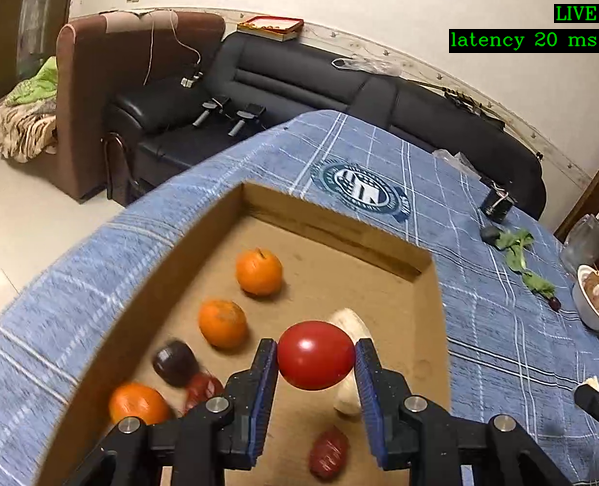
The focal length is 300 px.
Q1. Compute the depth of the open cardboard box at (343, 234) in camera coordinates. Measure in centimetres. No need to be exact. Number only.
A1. 29

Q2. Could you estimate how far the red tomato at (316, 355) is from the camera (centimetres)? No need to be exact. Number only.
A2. 10

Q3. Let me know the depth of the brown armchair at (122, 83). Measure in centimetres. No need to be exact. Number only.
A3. 107

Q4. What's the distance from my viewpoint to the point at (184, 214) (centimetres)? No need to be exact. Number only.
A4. 27

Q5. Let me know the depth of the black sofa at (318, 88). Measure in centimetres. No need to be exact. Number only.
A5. 127

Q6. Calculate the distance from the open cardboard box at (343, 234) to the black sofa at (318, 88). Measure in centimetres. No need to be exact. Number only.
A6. 121

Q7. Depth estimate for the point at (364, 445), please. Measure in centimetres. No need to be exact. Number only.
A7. 16

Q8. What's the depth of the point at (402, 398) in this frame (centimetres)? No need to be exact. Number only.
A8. 7

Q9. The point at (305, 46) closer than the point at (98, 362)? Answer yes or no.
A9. No.

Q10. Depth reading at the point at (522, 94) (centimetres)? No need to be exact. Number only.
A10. 110

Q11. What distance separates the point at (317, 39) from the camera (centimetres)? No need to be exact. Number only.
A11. 136

